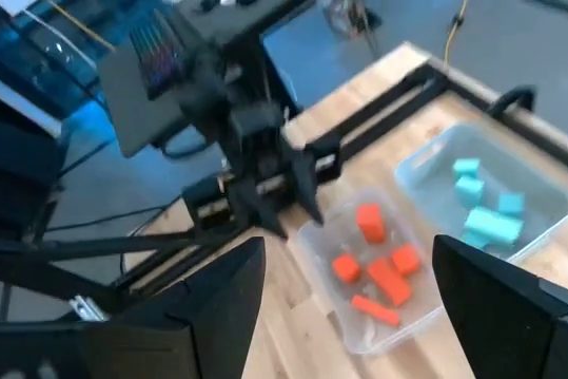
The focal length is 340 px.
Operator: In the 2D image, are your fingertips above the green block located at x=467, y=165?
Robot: No.
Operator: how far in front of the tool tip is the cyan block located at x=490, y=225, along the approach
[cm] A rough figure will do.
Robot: 30
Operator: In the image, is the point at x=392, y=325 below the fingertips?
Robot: Yes.
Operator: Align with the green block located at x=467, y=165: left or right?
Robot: right
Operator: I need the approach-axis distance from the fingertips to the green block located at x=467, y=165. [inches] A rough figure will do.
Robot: 15
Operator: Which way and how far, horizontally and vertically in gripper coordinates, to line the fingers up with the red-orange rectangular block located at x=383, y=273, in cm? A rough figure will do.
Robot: right by 7 / down by 22
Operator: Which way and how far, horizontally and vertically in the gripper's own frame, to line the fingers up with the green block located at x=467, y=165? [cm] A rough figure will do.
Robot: right by 20 / down by 8
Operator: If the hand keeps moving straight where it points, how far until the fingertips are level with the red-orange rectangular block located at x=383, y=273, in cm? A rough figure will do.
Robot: 30
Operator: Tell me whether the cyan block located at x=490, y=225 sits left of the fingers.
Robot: No.
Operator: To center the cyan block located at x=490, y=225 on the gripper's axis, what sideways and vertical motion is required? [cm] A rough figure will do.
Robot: right by 21 / down by 14
